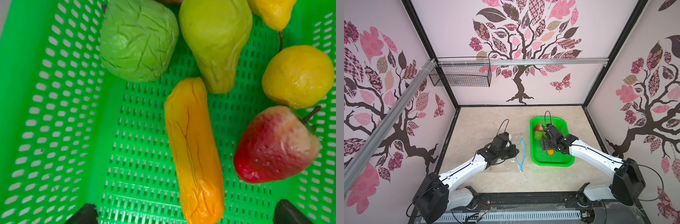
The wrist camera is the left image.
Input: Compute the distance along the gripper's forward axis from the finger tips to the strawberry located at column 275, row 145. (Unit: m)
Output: 0.067 m
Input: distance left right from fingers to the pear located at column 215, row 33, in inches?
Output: Right: 1.0 in
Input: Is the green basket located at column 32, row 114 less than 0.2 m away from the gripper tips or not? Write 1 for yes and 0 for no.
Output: 1
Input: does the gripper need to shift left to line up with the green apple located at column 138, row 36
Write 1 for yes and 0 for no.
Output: 1
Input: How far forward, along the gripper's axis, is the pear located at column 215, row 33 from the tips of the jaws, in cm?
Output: 9.9 cm
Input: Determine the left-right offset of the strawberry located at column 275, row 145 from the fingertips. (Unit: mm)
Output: Right: 75 mm
